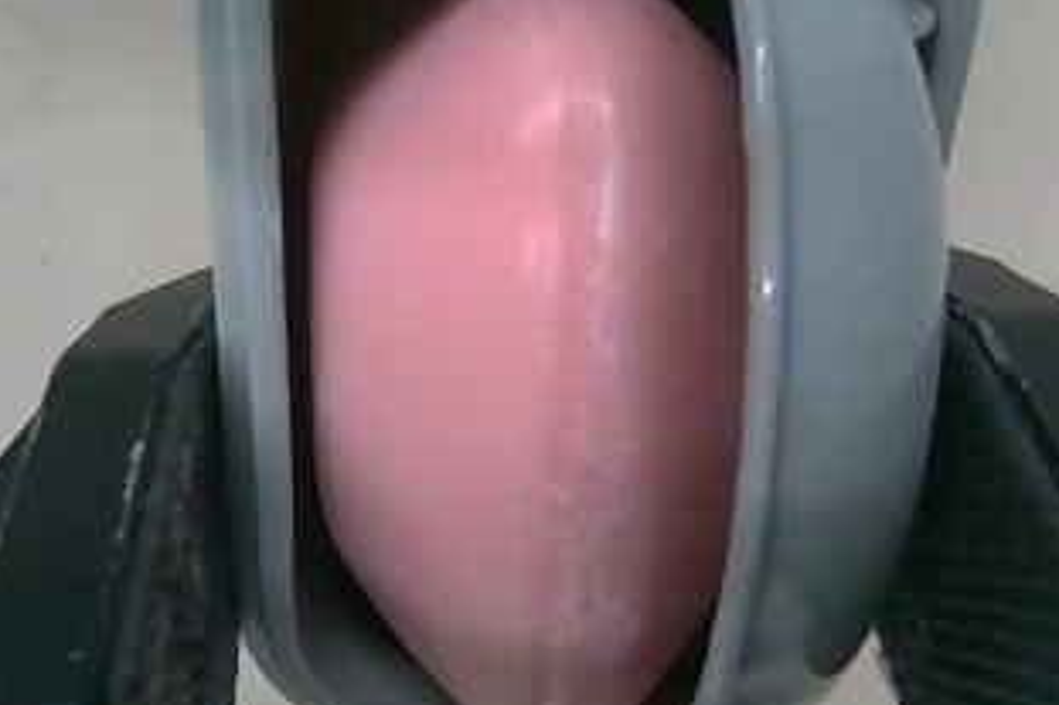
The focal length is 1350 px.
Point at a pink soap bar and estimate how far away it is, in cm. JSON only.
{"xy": [532, 175], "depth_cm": 6.3}
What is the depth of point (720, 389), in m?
0.064
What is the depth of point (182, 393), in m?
0.072
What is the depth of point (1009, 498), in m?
0.066
